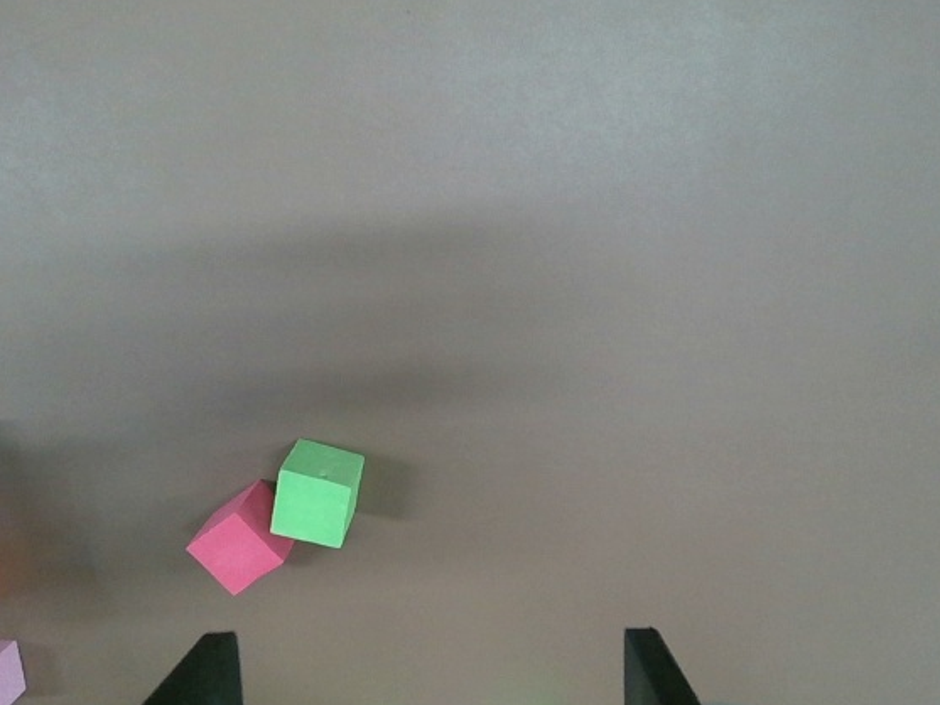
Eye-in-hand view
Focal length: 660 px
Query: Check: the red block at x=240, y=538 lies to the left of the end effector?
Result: Yes.
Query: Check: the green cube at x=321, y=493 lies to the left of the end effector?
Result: Yes.
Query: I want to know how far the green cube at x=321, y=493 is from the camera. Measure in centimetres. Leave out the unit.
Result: 52.0
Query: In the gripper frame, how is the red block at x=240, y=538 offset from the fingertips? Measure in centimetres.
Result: left: 18.0, down: 9.5, forward: 36.6
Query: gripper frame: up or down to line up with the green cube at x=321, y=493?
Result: down
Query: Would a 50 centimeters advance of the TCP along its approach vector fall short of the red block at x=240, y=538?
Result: No.
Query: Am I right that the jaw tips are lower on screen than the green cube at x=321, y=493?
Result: Yes.
